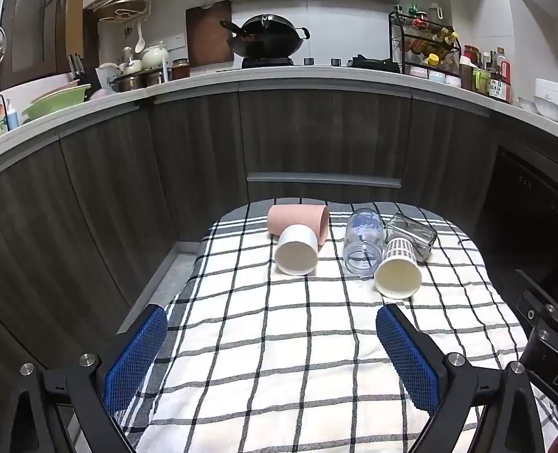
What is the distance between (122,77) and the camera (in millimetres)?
1046

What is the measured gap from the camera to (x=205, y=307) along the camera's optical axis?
0.353m

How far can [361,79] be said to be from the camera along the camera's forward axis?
26.87 inches

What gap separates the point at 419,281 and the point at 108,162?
88.7 cm

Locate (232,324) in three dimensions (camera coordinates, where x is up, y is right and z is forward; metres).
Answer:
(-0.135, -0.064, 0.329)

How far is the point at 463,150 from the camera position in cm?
75.5

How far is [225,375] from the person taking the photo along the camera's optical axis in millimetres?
262

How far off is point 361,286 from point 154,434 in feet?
1.187

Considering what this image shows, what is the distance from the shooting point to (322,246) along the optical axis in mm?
475

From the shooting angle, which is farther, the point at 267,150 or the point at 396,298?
the point at 267,150

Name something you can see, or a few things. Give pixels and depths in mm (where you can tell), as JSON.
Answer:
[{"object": "white cup", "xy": [296, 249], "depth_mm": 387}, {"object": "patterned paper cup", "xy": [397, 267], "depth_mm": 340}, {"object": "spice rack", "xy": [424, 43], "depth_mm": 847}, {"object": "wok", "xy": [271, 38], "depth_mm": 793}, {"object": "smoky glass", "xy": [413, 233]}, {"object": "pink cup", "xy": [295, 218], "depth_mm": 453}]

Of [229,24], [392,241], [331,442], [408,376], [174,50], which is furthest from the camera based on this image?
[174,50]

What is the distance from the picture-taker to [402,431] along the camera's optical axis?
18.3 centimetres

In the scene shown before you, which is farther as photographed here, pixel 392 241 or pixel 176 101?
pixel 176 101

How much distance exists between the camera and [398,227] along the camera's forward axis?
0.429 meters

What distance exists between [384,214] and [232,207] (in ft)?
2.139

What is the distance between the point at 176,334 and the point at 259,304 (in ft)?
0.423

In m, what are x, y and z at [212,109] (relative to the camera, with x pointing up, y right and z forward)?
(0.421, -0.236, 0.822)
